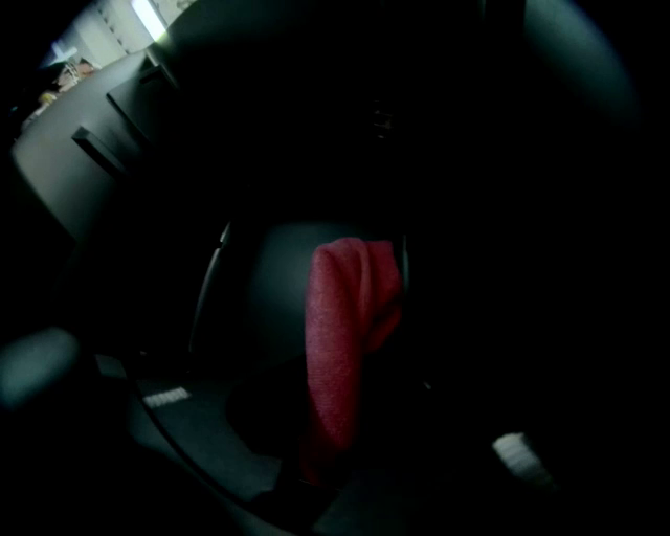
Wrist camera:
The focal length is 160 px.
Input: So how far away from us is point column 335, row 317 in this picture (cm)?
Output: 8.1cm.
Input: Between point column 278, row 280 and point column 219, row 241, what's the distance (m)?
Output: 0.135m.
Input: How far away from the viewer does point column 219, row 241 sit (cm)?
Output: 21.3cm.
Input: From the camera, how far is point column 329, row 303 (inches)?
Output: 3.3in.
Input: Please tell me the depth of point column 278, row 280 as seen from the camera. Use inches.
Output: 6.9in.
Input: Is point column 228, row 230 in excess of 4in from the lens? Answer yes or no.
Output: Yes.
